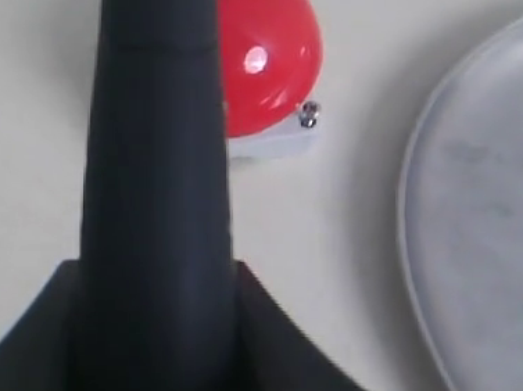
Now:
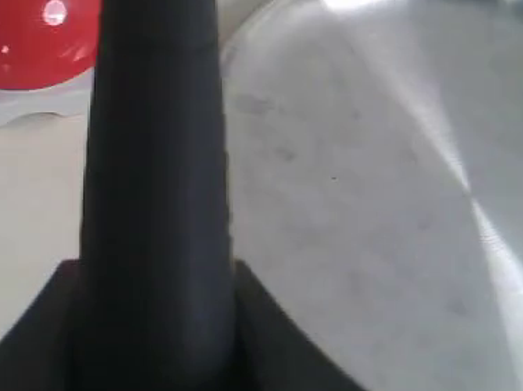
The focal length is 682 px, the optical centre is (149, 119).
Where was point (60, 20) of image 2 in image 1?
[260, 67]
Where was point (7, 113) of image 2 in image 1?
hidden
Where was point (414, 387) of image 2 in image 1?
out of view
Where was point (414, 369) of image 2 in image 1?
out of view
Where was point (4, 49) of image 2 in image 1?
hidden
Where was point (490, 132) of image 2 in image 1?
out of view
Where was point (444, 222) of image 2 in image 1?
out of view
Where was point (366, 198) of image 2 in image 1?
out of view
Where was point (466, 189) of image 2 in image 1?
out of view
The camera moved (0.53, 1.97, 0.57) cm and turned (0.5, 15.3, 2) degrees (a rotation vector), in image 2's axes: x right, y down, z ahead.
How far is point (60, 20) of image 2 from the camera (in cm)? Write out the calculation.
In image 1: (260, 67)
Lens distortion: small
With the camera's turn undone = (260, 67) rotated by (-0.5, -15.3, -2) degrees = (75, 73)
Parallax in y = 73 - 20 = 53 px
Pixels from centre = 73 - 119 = -46 px
Depth = (focal length × move down - pixels from centre × move ahead) / parallax = (682 × 1.97 - (-46) × 0.57) / 53 = (1343.54 - (-26.22)) / 53 = 1369.76 / 53 = 25.8 cm
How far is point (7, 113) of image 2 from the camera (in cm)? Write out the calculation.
In image 1: hidden, so can't triangulate
Estimated depth ≈ 28.9 cm
